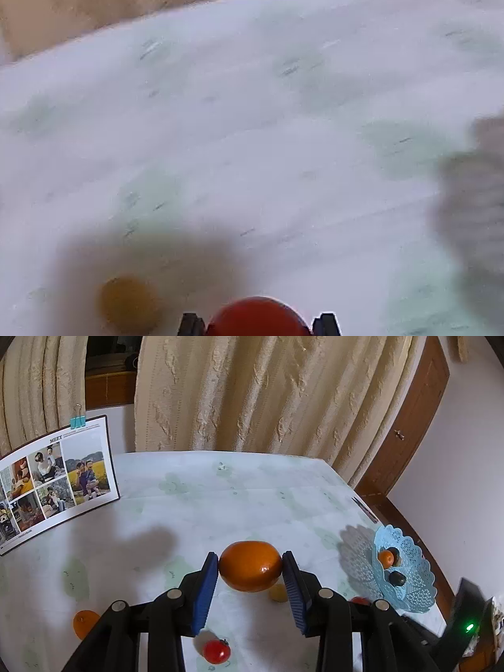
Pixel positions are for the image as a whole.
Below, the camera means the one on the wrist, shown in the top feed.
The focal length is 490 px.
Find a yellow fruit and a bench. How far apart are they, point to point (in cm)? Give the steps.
Yellow fruit: at (129, 303), depth: about 19.6 cm
Bench: at (260, 132), depth: about 29.5 cm
Difference in the image plane: about 10.2 cm
Depth difference = 29.5 - 19.6 = 9.9 cm
Total distance = sqrt(difference in the image plane^2 + depth difference^2) = sqrt(10.2^2 + 9.9^2) = 14.2 cm
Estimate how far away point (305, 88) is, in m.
0.323
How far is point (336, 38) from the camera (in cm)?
36.8
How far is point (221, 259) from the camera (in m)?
0.227
